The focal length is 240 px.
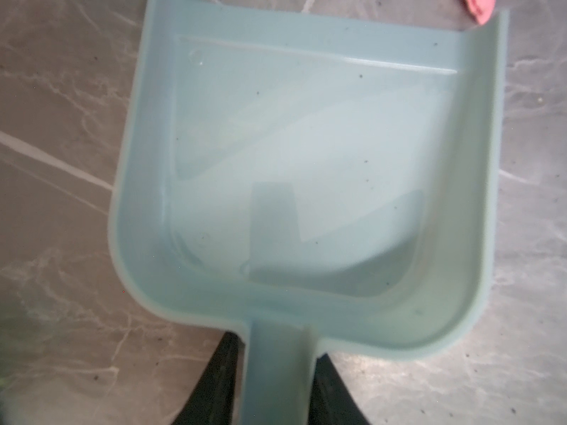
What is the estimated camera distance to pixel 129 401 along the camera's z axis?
0.10 meters

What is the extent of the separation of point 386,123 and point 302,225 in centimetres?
5.2

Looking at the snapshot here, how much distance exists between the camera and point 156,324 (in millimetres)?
99

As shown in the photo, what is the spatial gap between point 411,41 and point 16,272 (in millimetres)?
189

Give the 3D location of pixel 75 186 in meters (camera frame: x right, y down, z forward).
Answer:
(-0.089, -0.010, 0.096)

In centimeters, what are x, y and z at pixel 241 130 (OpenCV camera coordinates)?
(-1.8, -3.2, 9.8)

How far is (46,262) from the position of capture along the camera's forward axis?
97 mm

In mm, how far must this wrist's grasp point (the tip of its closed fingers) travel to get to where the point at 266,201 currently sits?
54

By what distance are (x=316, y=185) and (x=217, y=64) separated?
0.06m

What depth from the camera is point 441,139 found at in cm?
10.0

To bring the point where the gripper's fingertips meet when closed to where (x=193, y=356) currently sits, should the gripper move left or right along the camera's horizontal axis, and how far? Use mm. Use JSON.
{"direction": "left", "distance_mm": 32}

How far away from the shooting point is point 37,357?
9.7cm

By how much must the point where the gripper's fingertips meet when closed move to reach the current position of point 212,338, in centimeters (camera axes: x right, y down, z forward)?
(-2.4, 0.0, 0.5)

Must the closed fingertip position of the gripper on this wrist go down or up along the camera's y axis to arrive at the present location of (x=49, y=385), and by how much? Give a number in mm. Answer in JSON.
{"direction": "down", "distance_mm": 21}

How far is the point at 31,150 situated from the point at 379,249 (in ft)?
0.50

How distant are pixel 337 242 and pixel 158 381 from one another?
93 millimetres

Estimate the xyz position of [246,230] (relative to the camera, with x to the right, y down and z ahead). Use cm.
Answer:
(-1.6, 0.7, 9.9)

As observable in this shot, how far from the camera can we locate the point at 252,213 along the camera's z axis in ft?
0.32

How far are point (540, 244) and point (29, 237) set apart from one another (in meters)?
0.21

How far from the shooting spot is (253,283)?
0.10m

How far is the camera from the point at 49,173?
96 mm

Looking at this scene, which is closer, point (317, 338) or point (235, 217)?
point (317, 338)

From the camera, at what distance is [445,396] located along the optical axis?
0.10 m

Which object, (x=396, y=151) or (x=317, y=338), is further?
(x=396, y=151)

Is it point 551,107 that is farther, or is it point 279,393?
point 551,107
